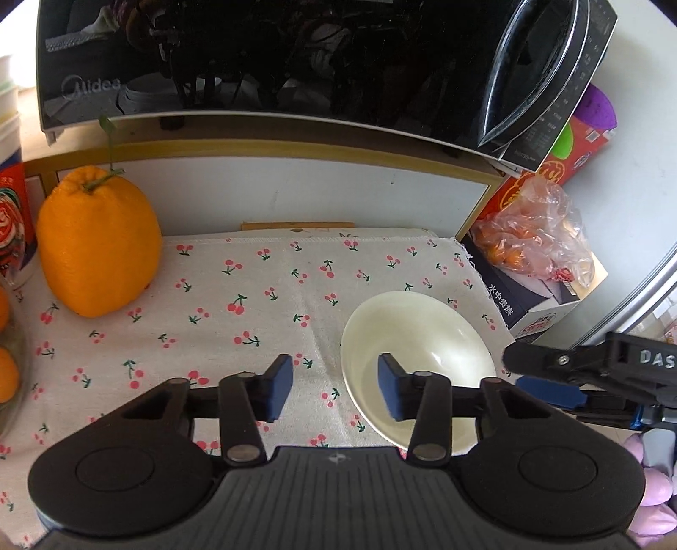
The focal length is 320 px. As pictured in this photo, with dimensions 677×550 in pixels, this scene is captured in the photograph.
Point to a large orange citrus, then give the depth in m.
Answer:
[99,243], 0.137 m

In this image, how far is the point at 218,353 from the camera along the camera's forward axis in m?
0.191

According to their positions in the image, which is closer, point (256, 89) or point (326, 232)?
point (256, 89)

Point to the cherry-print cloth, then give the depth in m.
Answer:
(254, 296), 0.228 m

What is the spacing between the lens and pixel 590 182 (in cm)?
48.6

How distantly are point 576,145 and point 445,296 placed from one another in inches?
16.47

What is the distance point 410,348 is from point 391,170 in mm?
174

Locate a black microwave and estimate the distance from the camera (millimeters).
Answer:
[296,59], 145 millimeters

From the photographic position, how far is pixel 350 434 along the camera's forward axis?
0.599ft

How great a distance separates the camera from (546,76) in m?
0.156

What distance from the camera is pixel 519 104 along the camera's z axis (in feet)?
0.656

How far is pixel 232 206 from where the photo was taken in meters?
0.259

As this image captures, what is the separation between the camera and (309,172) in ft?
0.859

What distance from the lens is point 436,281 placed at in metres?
0.298

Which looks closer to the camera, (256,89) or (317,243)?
(256,89)

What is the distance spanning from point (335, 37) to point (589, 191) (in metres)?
0.656

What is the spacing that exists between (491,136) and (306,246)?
0.193 m

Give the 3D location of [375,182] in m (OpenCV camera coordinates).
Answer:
(0.039, -0.103, 0.294)

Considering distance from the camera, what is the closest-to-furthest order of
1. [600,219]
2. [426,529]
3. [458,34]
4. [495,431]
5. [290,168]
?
1. [426,529]
2. [495,431]
3. [458,34]
4. [290,168]
5. [600,219]

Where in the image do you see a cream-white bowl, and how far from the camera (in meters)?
[416, 338], 0.216 meters

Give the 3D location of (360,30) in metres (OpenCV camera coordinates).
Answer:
(0.015, -0.152, 0.140)
